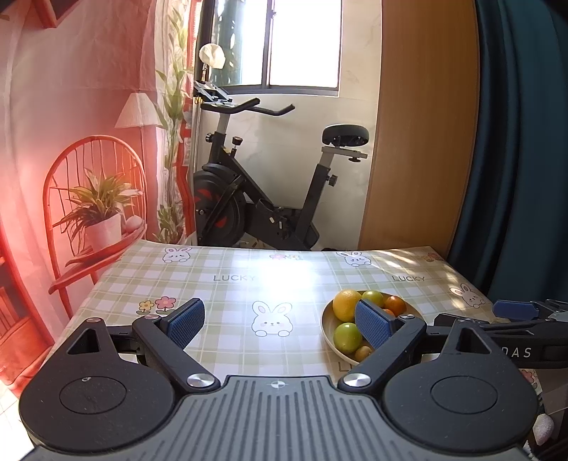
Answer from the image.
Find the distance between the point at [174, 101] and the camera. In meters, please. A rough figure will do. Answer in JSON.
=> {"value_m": 0.92}
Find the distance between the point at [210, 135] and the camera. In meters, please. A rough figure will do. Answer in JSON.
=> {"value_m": 1.28}
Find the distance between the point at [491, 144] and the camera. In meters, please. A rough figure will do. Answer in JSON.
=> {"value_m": 0.53}
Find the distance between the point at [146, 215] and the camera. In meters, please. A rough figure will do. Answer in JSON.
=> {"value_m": 0.85}
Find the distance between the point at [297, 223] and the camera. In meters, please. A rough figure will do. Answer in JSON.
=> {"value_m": 1.27}
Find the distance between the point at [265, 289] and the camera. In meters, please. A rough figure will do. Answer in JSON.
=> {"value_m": 0.53}
